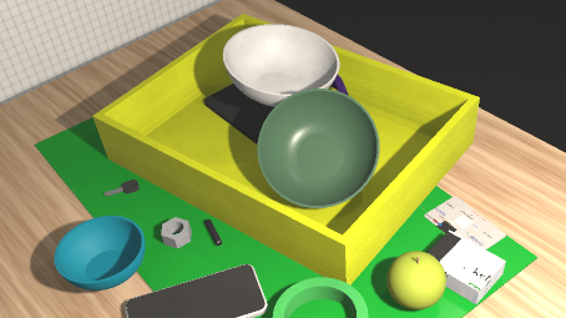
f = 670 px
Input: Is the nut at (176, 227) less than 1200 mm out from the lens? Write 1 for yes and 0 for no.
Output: 1
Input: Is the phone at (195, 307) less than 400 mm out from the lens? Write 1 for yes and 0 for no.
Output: 0
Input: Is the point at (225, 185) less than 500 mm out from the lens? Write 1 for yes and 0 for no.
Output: 0
